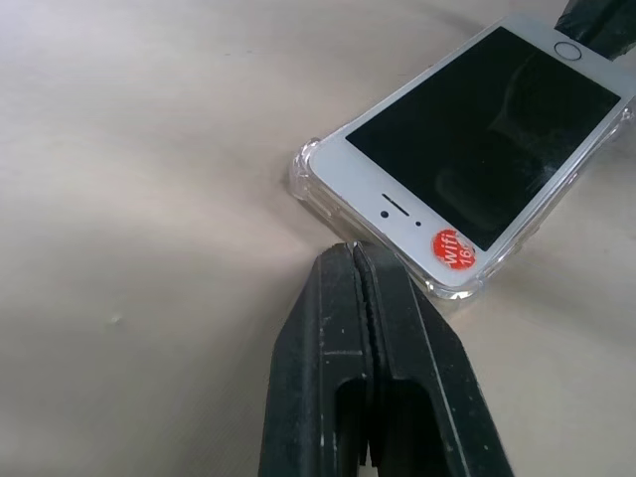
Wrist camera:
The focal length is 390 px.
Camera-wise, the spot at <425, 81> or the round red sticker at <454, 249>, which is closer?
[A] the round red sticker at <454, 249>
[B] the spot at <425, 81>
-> A
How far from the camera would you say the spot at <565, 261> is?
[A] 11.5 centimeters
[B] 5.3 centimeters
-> A
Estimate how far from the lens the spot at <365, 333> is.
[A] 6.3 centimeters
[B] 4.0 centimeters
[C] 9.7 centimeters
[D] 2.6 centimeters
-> A
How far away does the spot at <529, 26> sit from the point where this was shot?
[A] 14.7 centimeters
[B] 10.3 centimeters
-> A
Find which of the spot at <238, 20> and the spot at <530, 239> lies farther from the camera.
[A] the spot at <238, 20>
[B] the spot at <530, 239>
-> A
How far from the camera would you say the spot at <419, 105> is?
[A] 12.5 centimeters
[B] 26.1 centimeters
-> A
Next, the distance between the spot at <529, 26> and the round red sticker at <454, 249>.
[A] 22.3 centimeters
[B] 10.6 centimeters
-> B
